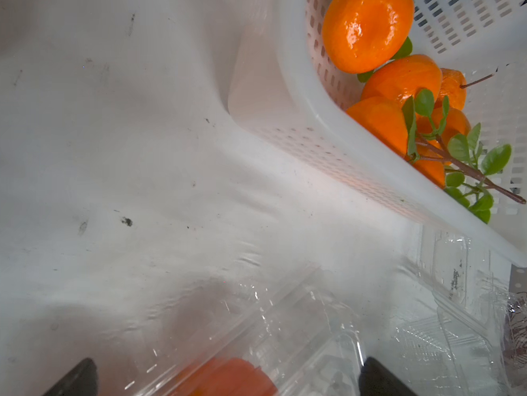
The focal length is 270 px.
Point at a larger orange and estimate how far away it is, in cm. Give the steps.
Pixel: (369, 14)
Endpoints: (322, 30), (409, 30)
Span in pixels = 409 - 322 = 87 px
True span: about 6.3 cm
Depth = focal length * true span / span in pixels = 270 * 6.3 / 87 = 19.6 cm
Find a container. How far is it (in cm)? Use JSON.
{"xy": [485, 31], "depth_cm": 29.9}
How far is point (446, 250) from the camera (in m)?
0.398
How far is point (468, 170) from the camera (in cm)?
21.7
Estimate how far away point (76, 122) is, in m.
0.147
